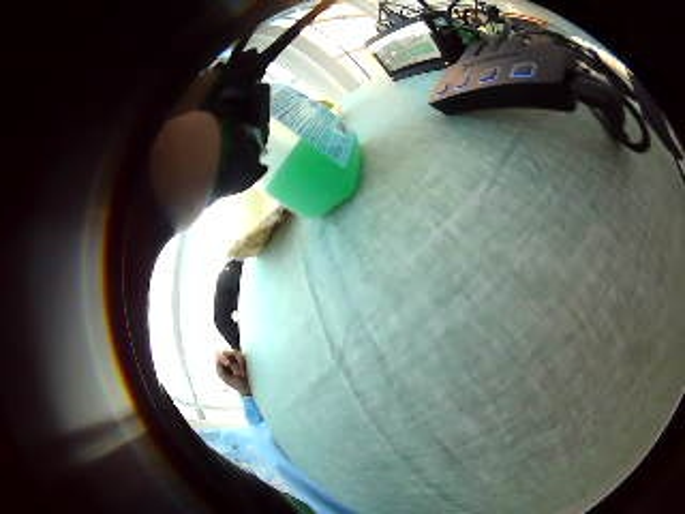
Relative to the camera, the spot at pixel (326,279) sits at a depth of 5 inches.
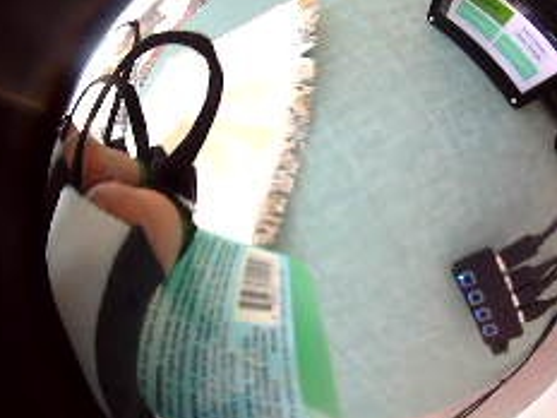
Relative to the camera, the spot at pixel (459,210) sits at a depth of 4 inches.
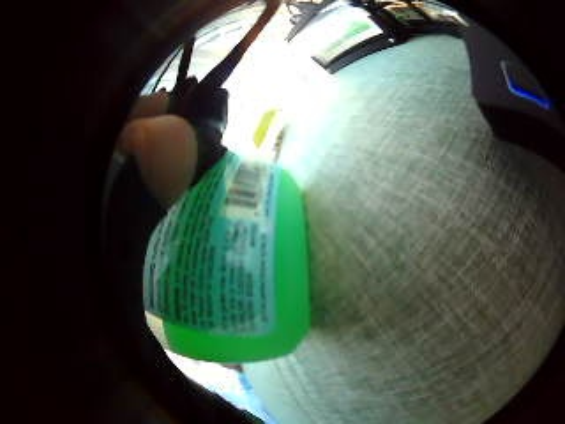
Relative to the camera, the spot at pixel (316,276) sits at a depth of 3 inches.
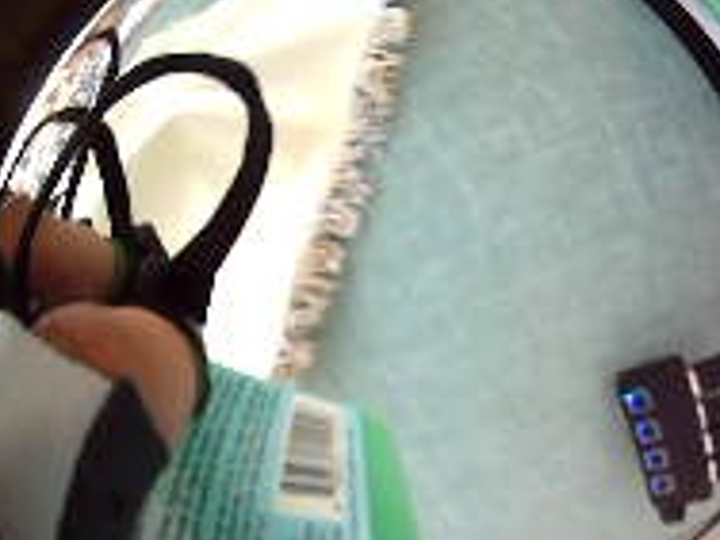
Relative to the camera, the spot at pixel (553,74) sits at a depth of 4 inches.
